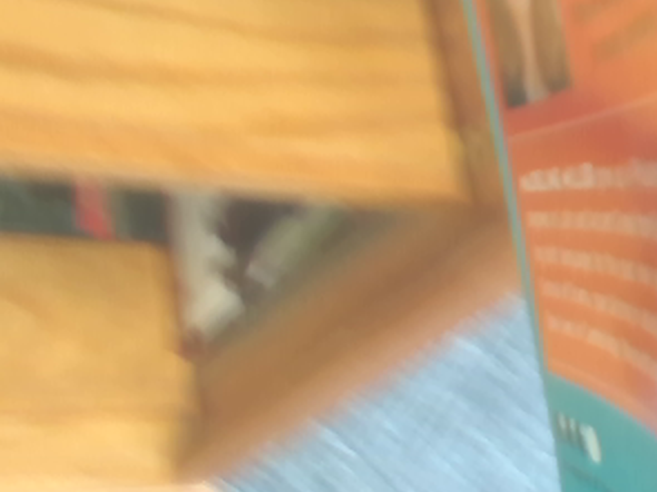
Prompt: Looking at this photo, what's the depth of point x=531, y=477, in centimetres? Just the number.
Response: 128.6

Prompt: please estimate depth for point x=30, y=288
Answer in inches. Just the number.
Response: 42.5

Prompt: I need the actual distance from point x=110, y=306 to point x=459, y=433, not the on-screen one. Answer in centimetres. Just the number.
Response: 36.3

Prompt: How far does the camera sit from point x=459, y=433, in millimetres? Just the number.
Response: 1266

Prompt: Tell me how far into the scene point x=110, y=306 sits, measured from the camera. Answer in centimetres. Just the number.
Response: 110.5

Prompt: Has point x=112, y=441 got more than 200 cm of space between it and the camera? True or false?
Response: False

